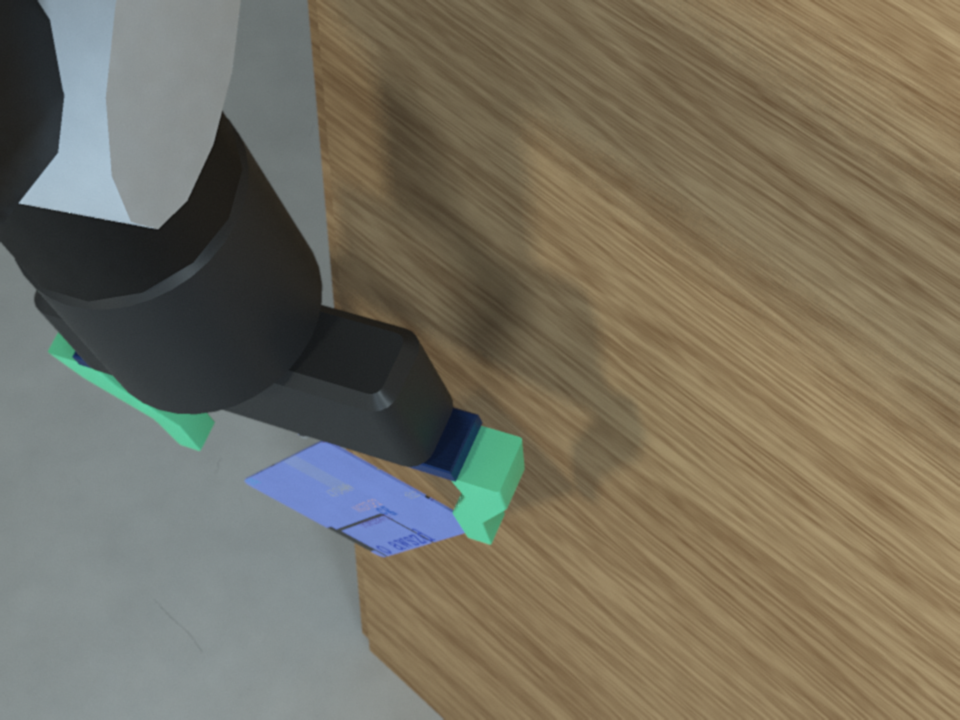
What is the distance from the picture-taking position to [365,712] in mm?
844

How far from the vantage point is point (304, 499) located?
2.120 feet

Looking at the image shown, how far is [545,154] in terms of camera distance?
538 millimetres

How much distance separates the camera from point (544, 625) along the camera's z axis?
711 mm

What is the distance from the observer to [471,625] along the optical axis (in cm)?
76.2

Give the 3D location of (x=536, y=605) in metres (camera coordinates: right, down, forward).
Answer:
(0.020, 0.086, 0.707)

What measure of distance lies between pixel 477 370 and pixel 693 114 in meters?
0.179

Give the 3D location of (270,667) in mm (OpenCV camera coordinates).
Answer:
(-89, 131, 858)

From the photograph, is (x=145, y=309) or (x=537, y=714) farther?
(x=537, y=714)

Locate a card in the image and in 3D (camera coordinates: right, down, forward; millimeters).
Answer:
(356, 500), at (-38, 43, 622)

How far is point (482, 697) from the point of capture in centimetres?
79.5

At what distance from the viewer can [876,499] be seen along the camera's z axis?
0.513 meters

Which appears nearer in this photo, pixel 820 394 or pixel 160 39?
pixel 160 39

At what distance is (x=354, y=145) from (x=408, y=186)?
0.96 inches

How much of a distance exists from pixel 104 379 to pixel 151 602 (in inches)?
12.08

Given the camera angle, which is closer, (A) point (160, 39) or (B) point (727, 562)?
(A) point (160, 39)

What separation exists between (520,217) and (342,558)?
35.9 centimetres

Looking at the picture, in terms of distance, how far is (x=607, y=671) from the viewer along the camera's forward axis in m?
0.693
